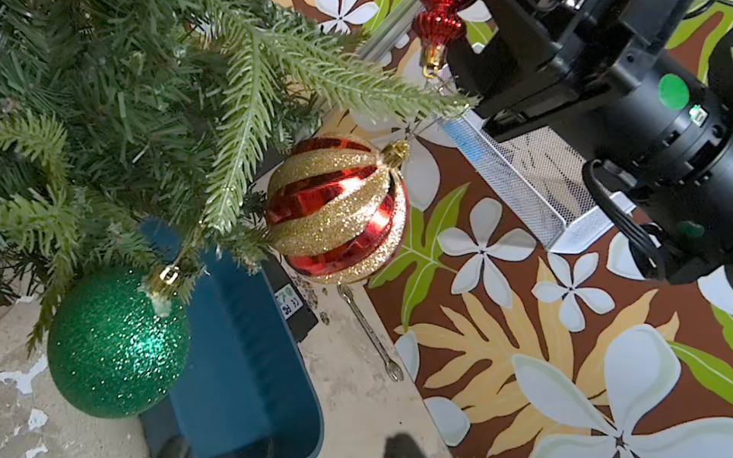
Between the point at column 434, row 193 and the point at column 254, row 368, the one that comes first in depth is the point at column 254, row 368.
Of the point at column 398, row 447 and the point at column 88, row 75, the shallower in depth is the point at column 398, row 447.
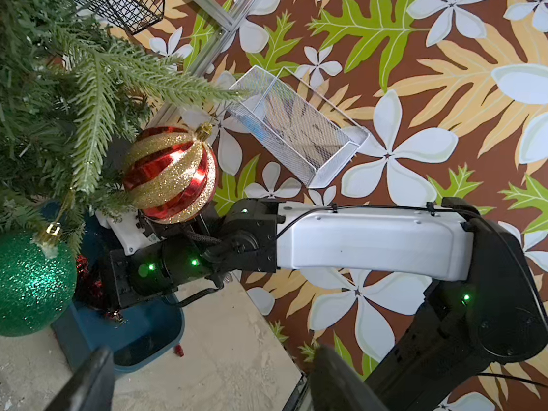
Between the point at column 329, row 132 and the point at column 61, row 44, the one that comes first in depth is the point at column 61, row 44.
Of the point at column 178, row 244 and the point at column 53, row 56, the shallower in depth is the point at column 53, row 56.
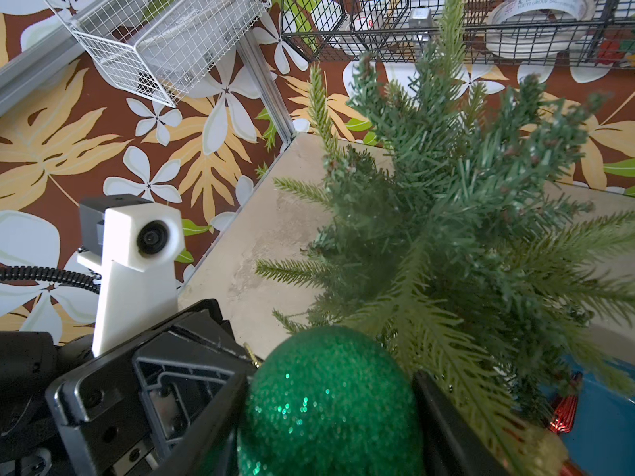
Between the point at column 625, row 233 and the point at column 583, row 455, the one that comes first in depth is the point at column 625, row 233.
Of the point at column 17, row 363 and the point at column 385, row 410, the shallower in depth is the point at column 385, row 410.
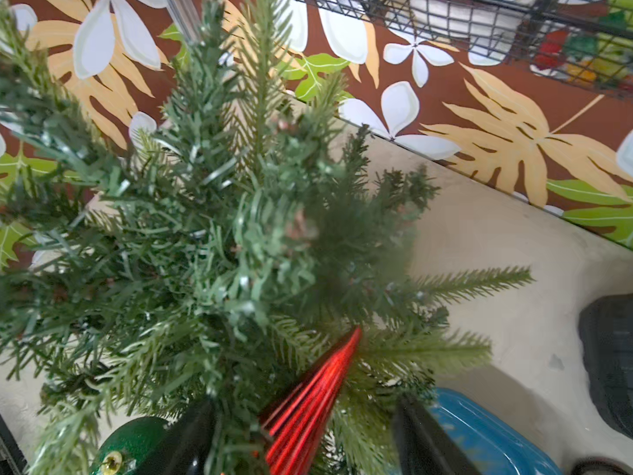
Between the point at column 524, row 458 and the point at column 466, row 211, the one that comes first in depth is the point at column 524, row 458.
Of the point at column 489, row 420 and the point at column 48, row 204, the shallower in depth is the point at column 48, row 204.
